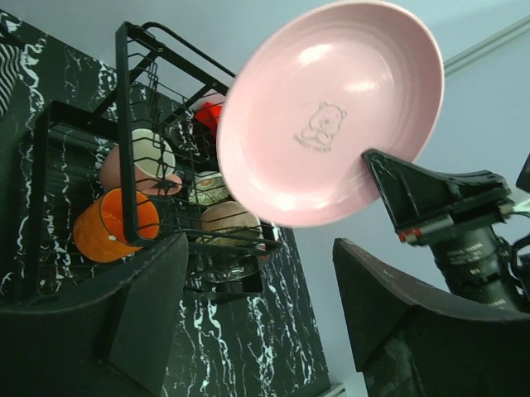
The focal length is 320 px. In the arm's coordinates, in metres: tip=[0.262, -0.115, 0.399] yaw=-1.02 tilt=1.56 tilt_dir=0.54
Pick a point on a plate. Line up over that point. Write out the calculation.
Plate: at (344, 83)
Spot straight below the gripper: left of the image
Error right in the image ≈ 0.055 m
Error up in the image ≈ 0.168 m
Image right, in the arm's axes = (cos(yaw), sin(yaw)) = (cos(-1.02), sin(-1.02)) = (0.523, -0.852)
Image up, in the arm's axes = (-sin(yaw), cos(yaw)) = (0.852, 0.523)
Move = error right × image right + error up × image up = 0.055 × (0.523, -0.852) + 0.168 × (0.852, 0.523) = (0.172, 0.041) m
Goal = tip + move = (0.262, -0.115) + (0.172, 0.041) = (0.434, -0.074) m
Distance to move = √(0.172² + 0.041²) = 0.177 m
Lined up already (within 0.02 m)? 0.177 ≥ 0.02, so no
